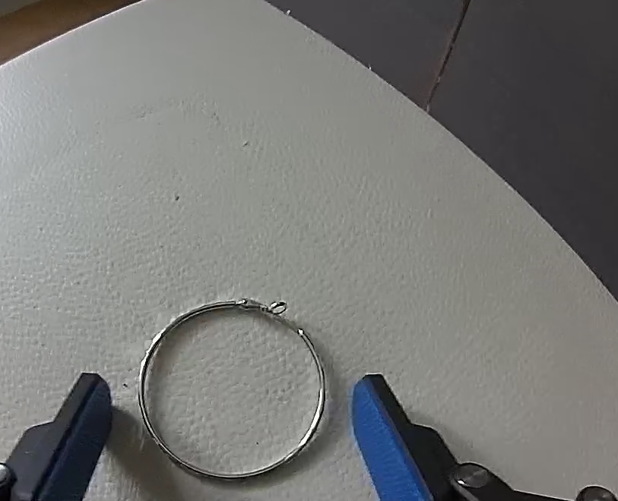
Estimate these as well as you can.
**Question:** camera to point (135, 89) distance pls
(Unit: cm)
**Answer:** 16.8 centimeters

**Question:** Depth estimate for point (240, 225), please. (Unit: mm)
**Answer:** 143 millimeters

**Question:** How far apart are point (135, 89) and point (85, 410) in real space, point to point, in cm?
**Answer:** 12.8 centimeters

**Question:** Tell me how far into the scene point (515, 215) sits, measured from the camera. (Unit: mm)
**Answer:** 158 millimeters

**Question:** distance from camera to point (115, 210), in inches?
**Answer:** 5.5 inches

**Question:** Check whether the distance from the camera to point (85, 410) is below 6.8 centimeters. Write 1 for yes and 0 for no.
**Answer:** 0

